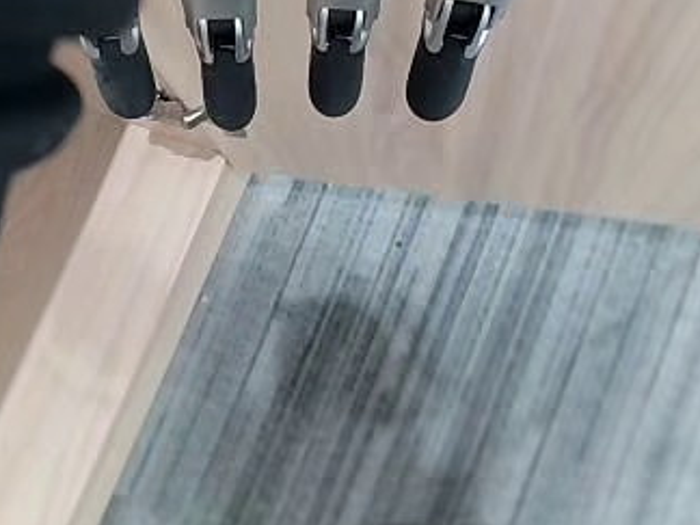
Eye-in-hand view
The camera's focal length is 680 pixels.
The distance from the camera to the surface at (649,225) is 0.67m.
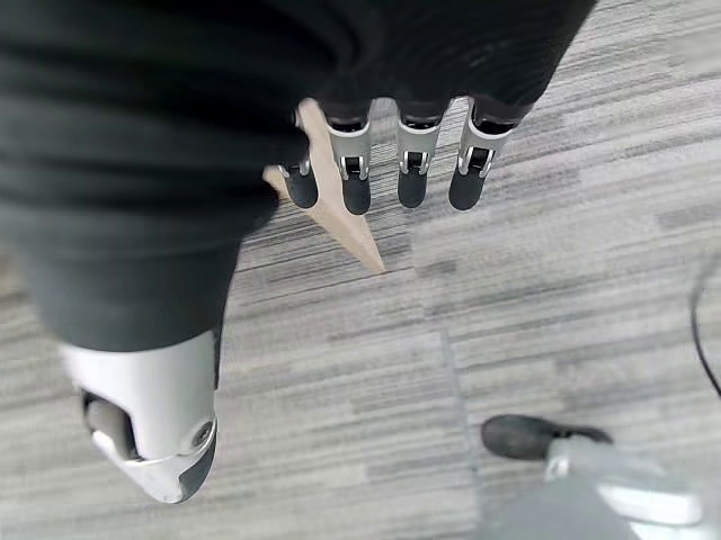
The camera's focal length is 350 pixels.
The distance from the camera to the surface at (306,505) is 0.61m.
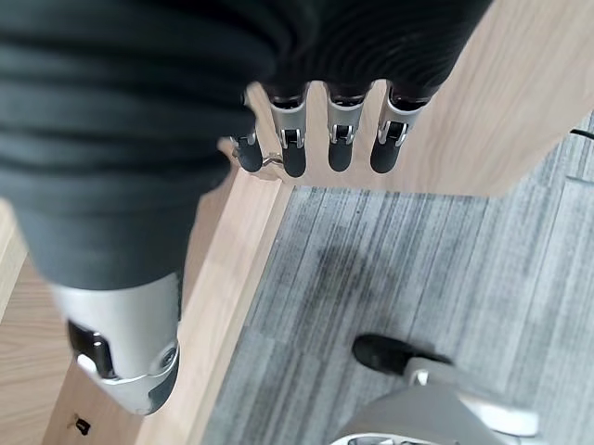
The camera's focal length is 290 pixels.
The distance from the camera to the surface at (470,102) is 0.32m.
